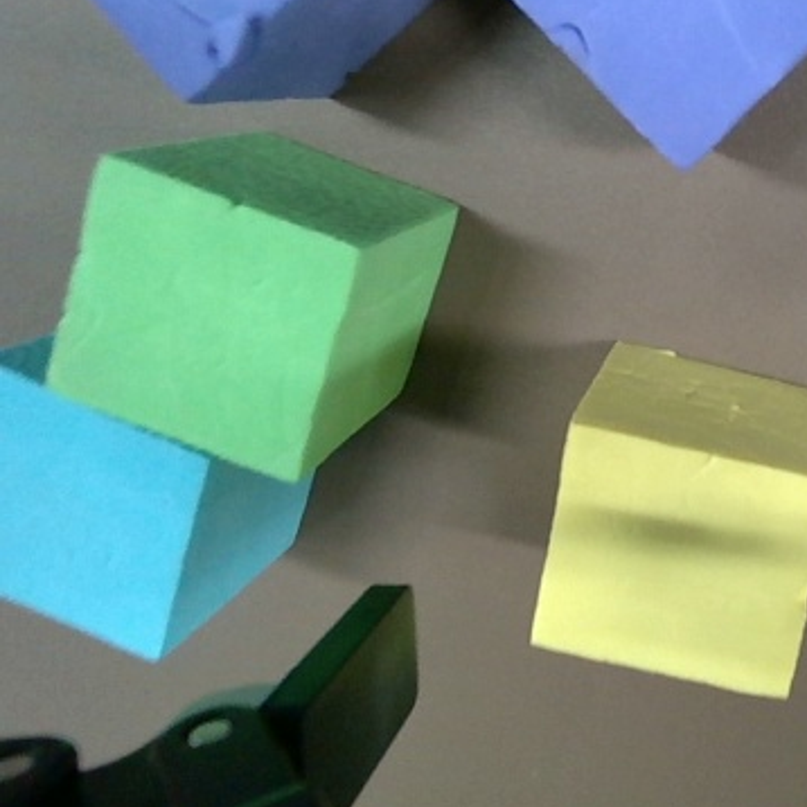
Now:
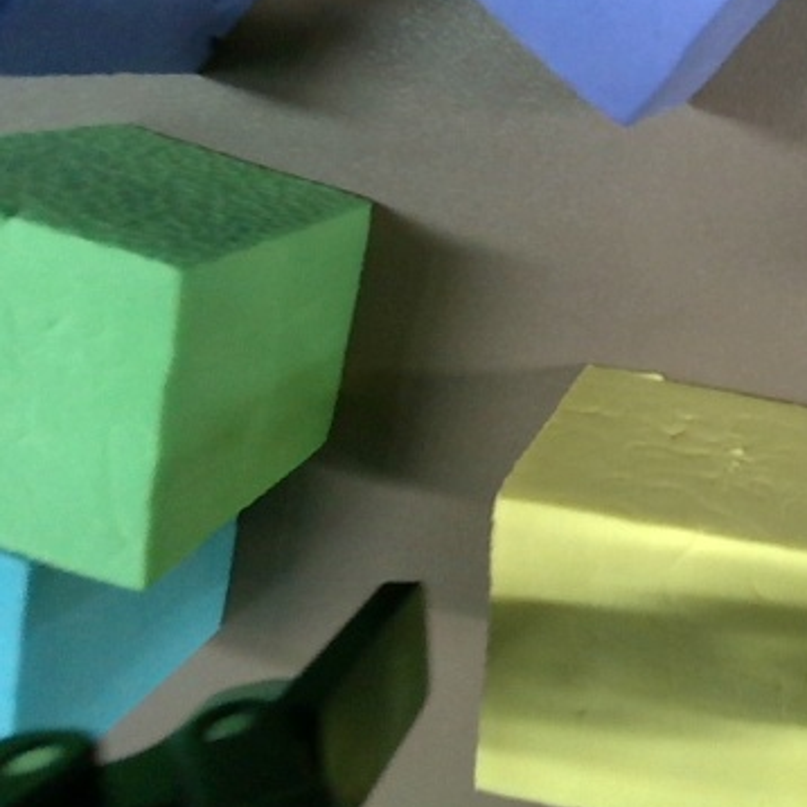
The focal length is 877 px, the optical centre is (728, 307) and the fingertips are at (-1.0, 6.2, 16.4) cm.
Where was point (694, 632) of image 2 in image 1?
[702, 528]
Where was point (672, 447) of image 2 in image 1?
[688, 401]
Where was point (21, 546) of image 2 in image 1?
[208, 445]
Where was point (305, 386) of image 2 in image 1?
[401, 344]
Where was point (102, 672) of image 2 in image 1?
[223, 560]
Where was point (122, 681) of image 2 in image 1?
[231, 572]
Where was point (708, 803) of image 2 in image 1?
[701, 659]
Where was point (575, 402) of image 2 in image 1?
[613, 366]
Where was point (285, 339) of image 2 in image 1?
[396, 305]
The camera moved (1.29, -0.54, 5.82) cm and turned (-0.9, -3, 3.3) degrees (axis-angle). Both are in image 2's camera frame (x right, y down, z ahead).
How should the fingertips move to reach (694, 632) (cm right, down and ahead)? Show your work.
Same point in image 1: (702, 528)
Lens distortion: small
Without the rotation = (702, 528) rotated by (0.9, 3, -3.3) degrees = (760, 513)
Shift in y = 513 − 632 = -119 px
Pixels from centre = 513 − 307 = 206 px
Depth = (focal length × move down − pixels from centre × move ahead) ÷ shift = (877 × (-0.54) − 206 × 5.82) ÷ (-119) = (-473.58 − 1198.92) ÷ (-119) = -1672.5 ÷ (-119) = 14.1 cm
Right of the camera = (x − centre x) × depth ÷ focal length = (694 − 728) × 14.1 ÷ 877 = -0.5 cm
Down from the camera = (y − centre y) × depth ÷ focal length = (632 − 307) × 14.1 ÷ 877 = 5.2 cm
Offset = (right, down, depth) − fingertips = (-0.5, 5.2, 14.1) − (-1.0, 6.2, 16.4) = (0.5, -1.0, -2.3) cm
Between the fingers? maybe
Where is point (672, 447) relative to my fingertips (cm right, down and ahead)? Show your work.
Same point in image 1: (688, 401)
Lens distortion: small
Without the rotation = (688, 401) rotated by (0.9, 3, -3.3) degrees = (739, 388)
Shift in x = 739 − 672 = 67 px
Pixels from centre = 739 − 728 = 11 px
Depth = (focal length × move right − pixels from centre × move ahead) ÷ shift = (877 × 1.29 − 11 × 5.82) ÷ 67 = (1131.33 − 64.02) ÷ 67 = 1067.31 ÷ 67 = 15.9 cm
Right of the camera = (x − centre x) × depth ÷ focal length = (672 − 728) × 15.9 ÷ 877 = -1.0 cm
Down from the camera = (y − centre y) × depth ÷ focal length = (447 − 307) × 15.9 ÷ 877 = 2.5 cm
Offset = (right, down, depth) − fingertips = (-1.0, 2.5, 15.9) − (-1.0, 6.2, 16.4) = (0.0, -3.7, -0.5) cm
Between the fingers? no
